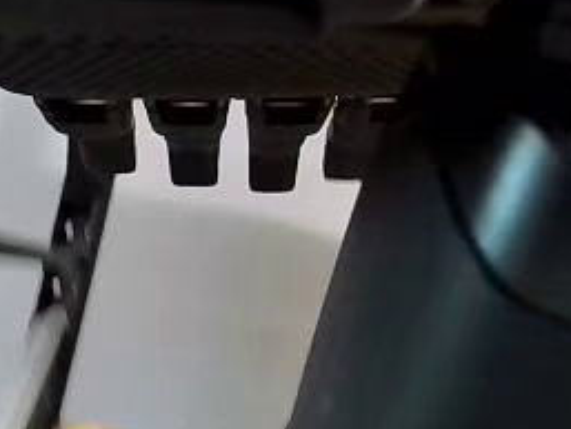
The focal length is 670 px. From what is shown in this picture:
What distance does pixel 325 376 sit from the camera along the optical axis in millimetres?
75

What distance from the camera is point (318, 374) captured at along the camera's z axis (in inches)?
3.00

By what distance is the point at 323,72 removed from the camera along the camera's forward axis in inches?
3.28

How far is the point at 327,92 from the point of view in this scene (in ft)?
0.304

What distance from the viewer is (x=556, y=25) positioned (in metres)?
0.056

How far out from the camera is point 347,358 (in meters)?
0.071

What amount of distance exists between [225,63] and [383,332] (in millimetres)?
37

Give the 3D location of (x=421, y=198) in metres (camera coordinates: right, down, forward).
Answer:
(0.012, -0.001, 0.062)

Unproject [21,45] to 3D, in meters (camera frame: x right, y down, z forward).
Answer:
(-0.031, -0.020, 0.077)

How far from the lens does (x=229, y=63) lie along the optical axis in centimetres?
8.0

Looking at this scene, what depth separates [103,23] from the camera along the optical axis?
63 mm

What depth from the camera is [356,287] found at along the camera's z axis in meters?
0.070

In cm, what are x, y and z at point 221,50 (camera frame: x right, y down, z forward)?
(-0.7, -1.9, 7.6)
